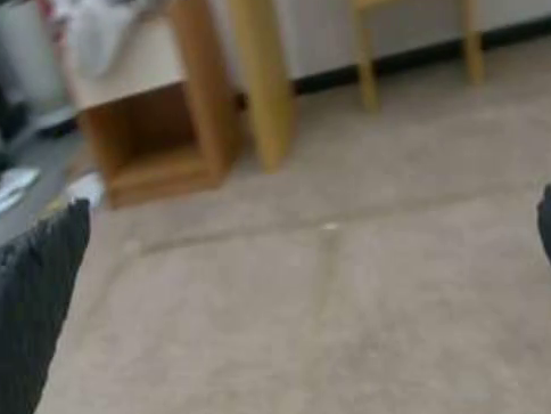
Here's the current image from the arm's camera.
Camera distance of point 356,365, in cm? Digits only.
102.0

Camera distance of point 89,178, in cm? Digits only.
208.4

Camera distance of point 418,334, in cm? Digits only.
102.9

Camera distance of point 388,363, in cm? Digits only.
99.9

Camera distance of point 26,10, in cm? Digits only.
252.1

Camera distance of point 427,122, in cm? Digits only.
164.0

